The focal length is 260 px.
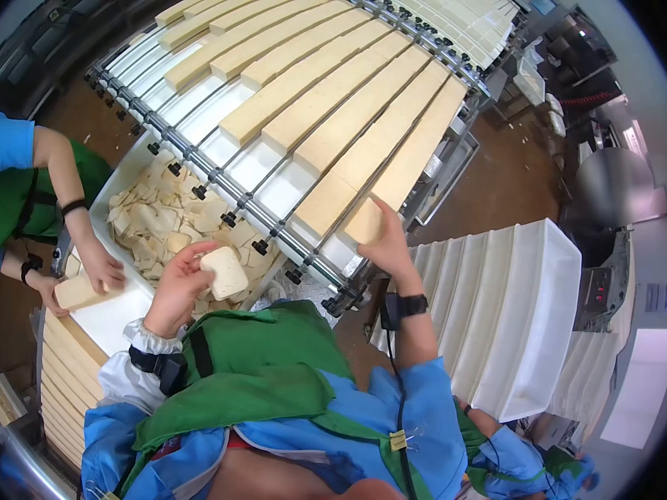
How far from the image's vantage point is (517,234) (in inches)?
28.55

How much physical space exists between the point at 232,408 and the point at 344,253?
0.41 metres

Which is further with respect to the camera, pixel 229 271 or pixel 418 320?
pixel 418 320

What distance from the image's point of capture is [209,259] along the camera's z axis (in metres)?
0.37

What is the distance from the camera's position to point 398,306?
451 mm

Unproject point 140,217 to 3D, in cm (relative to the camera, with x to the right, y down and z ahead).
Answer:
(-58.2, -9.7, 61.3)

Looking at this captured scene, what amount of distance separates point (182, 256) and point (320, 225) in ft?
0.88

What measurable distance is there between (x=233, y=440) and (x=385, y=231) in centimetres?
42.4

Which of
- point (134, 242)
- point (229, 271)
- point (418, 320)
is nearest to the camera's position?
point (229, 271)

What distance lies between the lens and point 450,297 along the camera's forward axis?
1.01 meters

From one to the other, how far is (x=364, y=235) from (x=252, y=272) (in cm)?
42.5

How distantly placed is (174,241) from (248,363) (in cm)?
50.0

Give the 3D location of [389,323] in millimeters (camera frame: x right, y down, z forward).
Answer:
(102, 132, 441)

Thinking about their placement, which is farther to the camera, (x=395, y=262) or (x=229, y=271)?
(x=395, y=262)

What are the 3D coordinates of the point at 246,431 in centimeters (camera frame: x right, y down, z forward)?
(-7.9, 17.3, 18.9)

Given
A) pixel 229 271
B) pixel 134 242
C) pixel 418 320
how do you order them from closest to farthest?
1. pixel 229 271
2. pixel 418 320
3. pixel 134 242

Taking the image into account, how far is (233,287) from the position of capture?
36.7 centimetres

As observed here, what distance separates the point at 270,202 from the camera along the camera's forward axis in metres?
0.55

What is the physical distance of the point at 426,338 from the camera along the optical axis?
0.43m

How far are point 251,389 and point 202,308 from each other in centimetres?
60.4

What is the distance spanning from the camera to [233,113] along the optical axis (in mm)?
495

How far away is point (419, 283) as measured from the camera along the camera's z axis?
458mm
